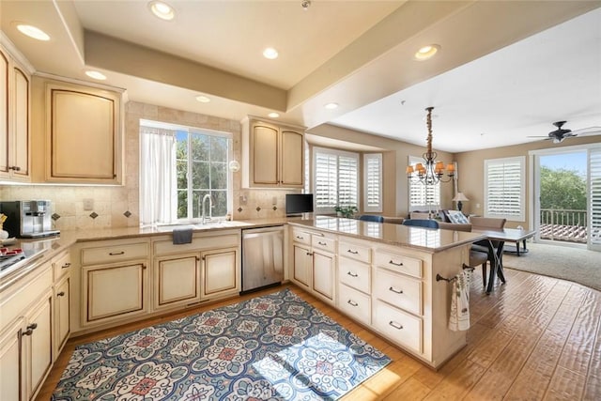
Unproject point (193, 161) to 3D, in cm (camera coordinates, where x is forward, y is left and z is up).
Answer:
(320, 149, 54)

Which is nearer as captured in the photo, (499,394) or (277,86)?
(499,394)

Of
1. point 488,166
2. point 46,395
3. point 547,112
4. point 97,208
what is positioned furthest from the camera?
point 488,166

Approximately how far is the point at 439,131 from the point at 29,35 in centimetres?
631

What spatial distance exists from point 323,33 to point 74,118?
2.44m

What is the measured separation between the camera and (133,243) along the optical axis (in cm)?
226

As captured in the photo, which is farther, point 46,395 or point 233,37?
point 233,37

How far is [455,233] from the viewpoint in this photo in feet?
7.14

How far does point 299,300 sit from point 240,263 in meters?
0.87

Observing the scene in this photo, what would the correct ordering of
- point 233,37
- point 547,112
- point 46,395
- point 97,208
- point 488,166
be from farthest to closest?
point 488,166 → point 547,112 → point 97,208 → point 233,37 → point 46,395

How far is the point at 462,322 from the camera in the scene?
5.71 feet

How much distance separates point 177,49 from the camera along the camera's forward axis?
2199 millimetres

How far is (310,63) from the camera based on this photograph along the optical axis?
243 centimetres

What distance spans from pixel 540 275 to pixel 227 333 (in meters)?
4.83

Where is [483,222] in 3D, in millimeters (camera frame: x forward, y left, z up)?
(4691, -3756, -444)

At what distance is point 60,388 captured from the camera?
5.01ft

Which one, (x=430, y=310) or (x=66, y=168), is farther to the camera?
(x=66, y=168)

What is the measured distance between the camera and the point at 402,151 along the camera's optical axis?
6.14 m

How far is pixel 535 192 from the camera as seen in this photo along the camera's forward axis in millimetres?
6180

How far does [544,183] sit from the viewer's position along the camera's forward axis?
20.2ft

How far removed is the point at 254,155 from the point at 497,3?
2753 mm

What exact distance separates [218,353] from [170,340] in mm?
515

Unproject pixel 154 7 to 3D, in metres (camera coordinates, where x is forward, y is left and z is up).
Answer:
(1.69, 1.08, 1.43)
